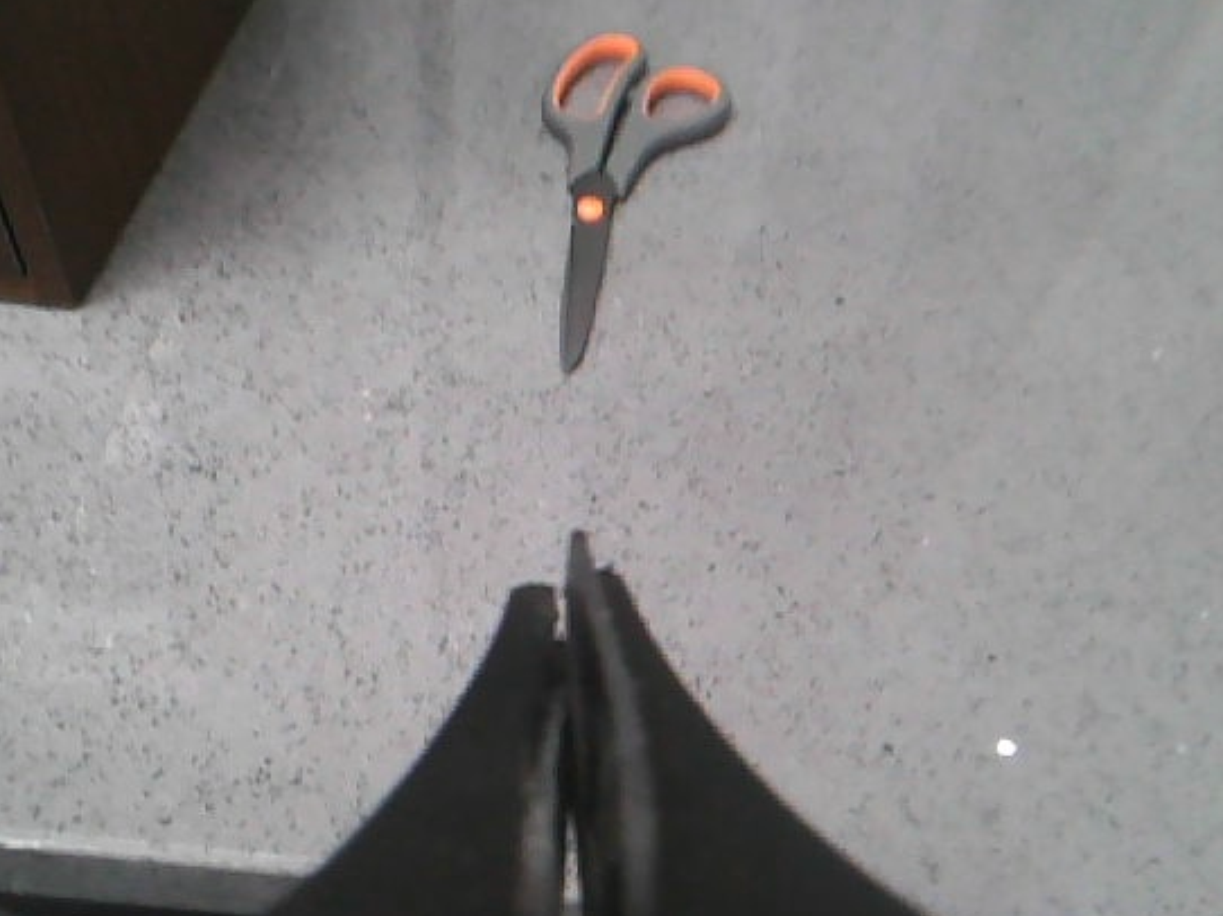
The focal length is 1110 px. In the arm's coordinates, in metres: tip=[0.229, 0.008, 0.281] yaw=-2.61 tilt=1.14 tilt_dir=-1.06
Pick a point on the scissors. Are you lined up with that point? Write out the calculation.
Scissors: pixel (603, 188)
Spot straight below the gripper: below the image
Gap right in the image: about 0.021 m
Gap up in the image: about 0.294 m
Image right, in the arm's axes = (cos(yaw), sin(yaw)) = (cos(-2.61), sin(-2.61)) = (-0.862, -0.507)
Image up, in the arm's axes = (-sin(yaw), cos(yaw)) = (0.507, -0.862)
Move = gap right * image right + gap up * image up = 0.021 * (-0.862, -0.507) + 0.294 * (0.507, -0.862) = (0.131, -0.264) m
Target = tip + move = (0.229, 0.008) + (0.131, -0.264) = (0.360, -0.256) m
Length of the move = sqrt(0.131^2 + (-0.264)^2) = 0.295 m
Lined up (within 0.02 m)? 0.295 >= 0.02, so no
